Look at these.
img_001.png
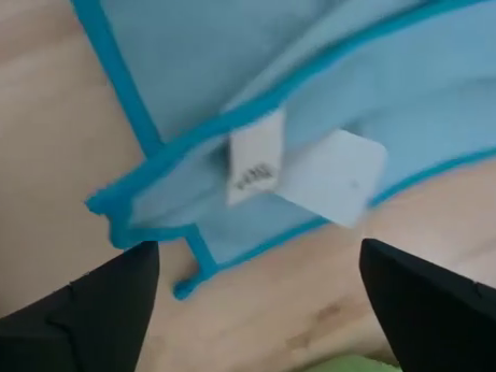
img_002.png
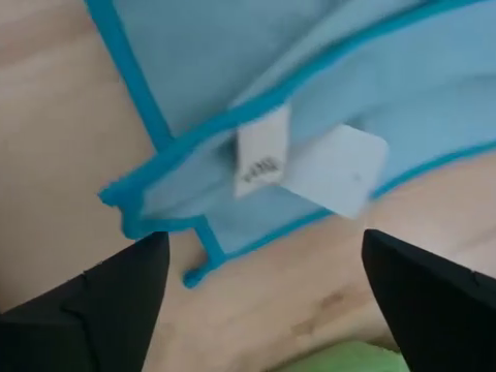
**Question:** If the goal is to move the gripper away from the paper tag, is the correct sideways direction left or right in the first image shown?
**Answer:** left

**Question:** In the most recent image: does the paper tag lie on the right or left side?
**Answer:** right

